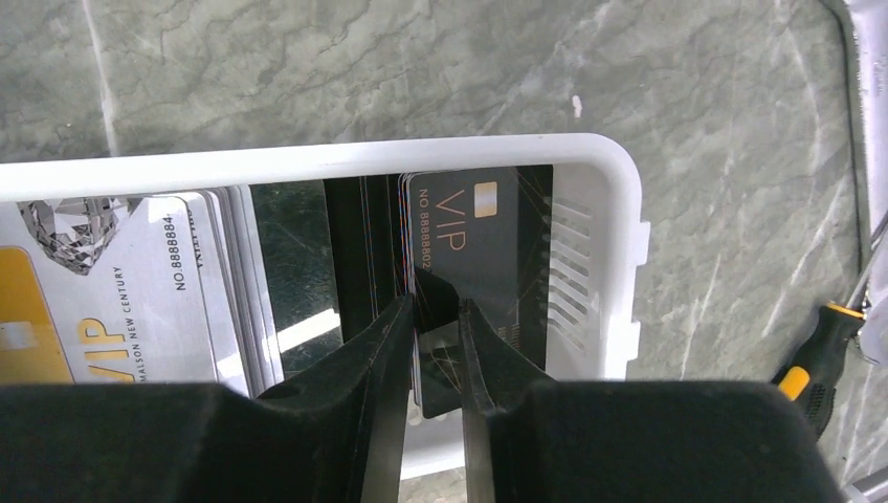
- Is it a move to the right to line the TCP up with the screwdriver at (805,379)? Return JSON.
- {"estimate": true}
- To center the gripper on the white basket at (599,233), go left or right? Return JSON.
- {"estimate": "right"}
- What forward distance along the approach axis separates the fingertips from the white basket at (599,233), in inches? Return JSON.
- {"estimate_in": 0.9}
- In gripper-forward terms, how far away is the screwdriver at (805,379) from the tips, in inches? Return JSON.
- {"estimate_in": 0.4}
